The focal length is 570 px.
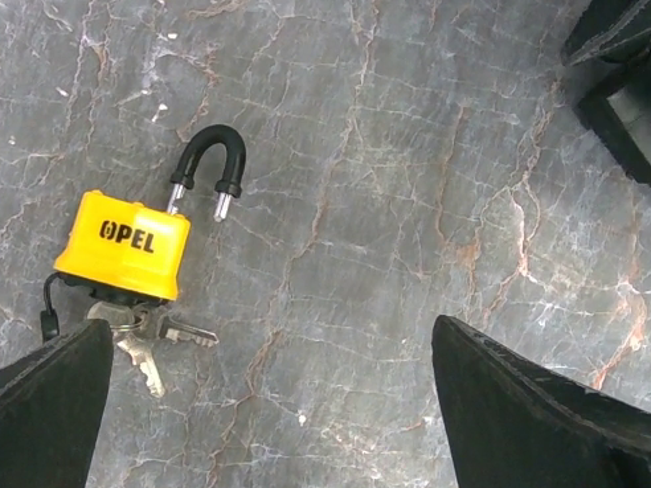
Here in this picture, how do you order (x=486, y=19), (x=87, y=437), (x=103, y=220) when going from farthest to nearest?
(x=486, y=19)
(x=103, y=220)
(x=87, y=437)

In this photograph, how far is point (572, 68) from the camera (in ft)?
0.90

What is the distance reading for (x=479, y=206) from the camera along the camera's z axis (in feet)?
0.88

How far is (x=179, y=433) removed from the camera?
250 mm

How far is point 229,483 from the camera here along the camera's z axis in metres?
0.25

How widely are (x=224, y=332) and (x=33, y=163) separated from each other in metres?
0.11

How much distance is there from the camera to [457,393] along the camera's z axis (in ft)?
0.43

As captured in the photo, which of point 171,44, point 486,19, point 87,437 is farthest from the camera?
point 486,19

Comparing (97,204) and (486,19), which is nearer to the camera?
(97,204)

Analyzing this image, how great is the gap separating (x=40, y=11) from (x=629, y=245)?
28.7 centimetres

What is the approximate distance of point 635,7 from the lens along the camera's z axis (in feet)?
0.63

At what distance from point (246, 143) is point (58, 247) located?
0.309 ft

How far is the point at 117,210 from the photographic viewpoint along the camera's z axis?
220 millimetres

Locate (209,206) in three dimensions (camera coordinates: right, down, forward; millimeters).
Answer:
(-52, -16, 251)

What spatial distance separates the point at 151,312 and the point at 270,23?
0.14m

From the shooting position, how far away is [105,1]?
0.24 m

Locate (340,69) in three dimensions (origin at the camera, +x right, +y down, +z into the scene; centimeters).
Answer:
(0.6, -7.8, 25.9)

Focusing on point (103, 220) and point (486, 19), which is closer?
point (103, 220)

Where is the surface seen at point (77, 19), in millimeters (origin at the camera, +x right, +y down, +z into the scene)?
(-108, -98, 241)

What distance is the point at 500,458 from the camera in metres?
0.10

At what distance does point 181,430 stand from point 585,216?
0.689ft

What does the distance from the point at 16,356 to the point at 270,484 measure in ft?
0.42
